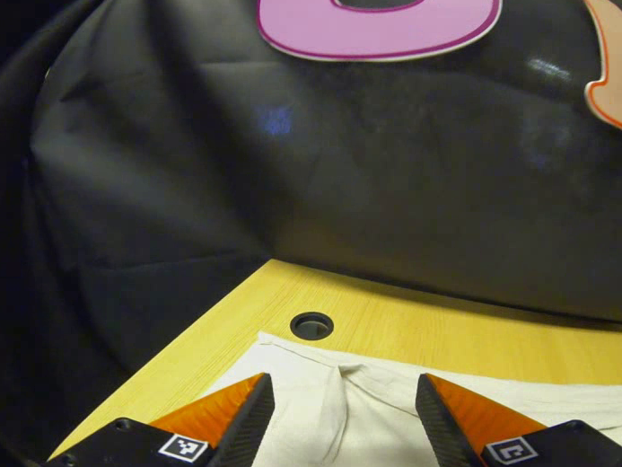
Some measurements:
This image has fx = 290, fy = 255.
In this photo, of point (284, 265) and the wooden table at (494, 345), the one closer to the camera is the wooden table at (494, 345).
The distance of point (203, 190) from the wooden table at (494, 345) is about 47.5 cm.
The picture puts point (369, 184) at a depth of 33.0 cm.
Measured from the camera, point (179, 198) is 41.5 cm away.
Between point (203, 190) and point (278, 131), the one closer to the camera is point (278, 131).
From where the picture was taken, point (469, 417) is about 8.0 cm away.
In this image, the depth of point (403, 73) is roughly 24.3 cm.
